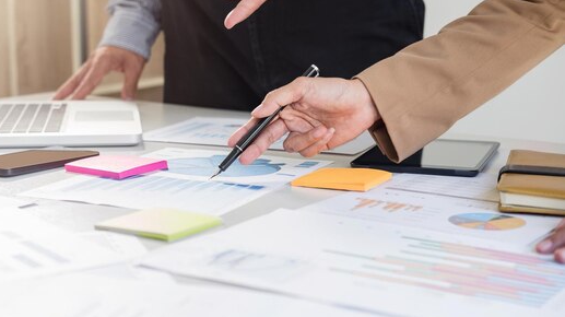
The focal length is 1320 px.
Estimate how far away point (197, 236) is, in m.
1.092
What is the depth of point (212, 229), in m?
1.113
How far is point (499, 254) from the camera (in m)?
1.063
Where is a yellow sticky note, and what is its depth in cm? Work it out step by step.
Position in the image: (161, 223)
Opposite edges: (95, 225), (221, 222)
Apparent size = √((221 - 95)² + (225 - 222)²) = 126 px
Physical size ≈ 10.5 cm
Distance = focal length × physical size / apparent size = 1320 × 10.5 / 126 = 110.0 cm
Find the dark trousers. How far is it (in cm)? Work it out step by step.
Position in the image: (281, 31)
Opposite edges: (167, 48), (423, 9)
Apparent size = √((423 - 167)² + (48 - 9)²) = 259 px
Physical size ≈ 33.7 cm
Distance = focal length × physical size / apparent size = 1320 × 33.7 / 259 = 171.8 cm
